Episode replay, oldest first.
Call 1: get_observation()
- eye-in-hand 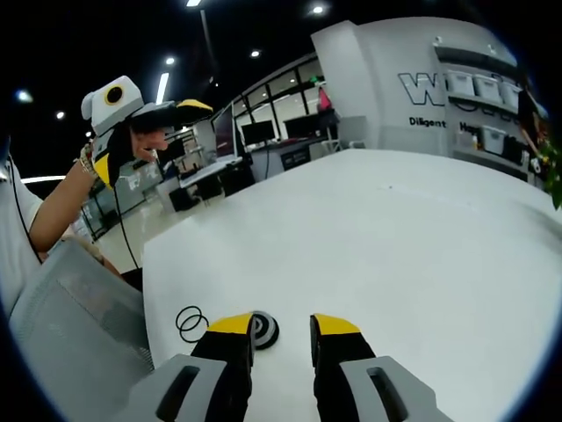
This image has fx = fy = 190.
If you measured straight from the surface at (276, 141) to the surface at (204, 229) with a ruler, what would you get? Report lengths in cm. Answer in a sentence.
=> As the crow flies, the surface at (276, 141) to the surface at (204, 229) is 266 cm.
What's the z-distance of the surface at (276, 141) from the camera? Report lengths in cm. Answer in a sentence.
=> The camera sees the surface at (276, 141) at a depth of 275 cm.
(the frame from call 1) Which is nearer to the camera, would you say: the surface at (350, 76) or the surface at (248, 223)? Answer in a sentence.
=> Of the surface at (248, 223) and the surface at (350, 76), the one nearer the lens is the surface at (248, 223).
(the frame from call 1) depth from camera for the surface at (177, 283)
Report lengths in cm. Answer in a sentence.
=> The photo places the surface at (177, 283) at a depth of 27 cm.
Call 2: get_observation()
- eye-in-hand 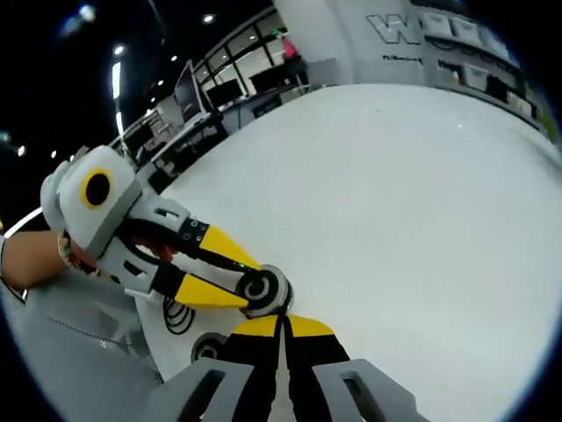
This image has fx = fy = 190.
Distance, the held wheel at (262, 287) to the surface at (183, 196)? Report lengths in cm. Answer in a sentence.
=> The Euclidean distance from the held wheel at (262, 287) to the surface at (183, 196) measures 33 cm.
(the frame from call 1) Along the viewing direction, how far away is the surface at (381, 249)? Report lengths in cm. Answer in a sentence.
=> The surface at (381, 249) appears at a camera distance of 24 cm.
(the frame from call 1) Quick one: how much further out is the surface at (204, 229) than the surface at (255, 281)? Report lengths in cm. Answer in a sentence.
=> The distance from the camera to the surface at (204, 229) minus the distance to the surface at (255, 281) comes out to 20 cm.
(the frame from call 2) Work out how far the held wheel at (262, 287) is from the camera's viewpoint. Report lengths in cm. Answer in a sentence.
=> The depth of the held wheel at (262, 287) is 12 cm.
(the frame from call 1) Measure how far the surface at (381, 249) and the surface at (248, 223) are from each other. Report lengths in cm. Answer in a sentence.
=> The vector from the surface at (381, 249) to the surface at (248, 223) has a length of 29 cm.
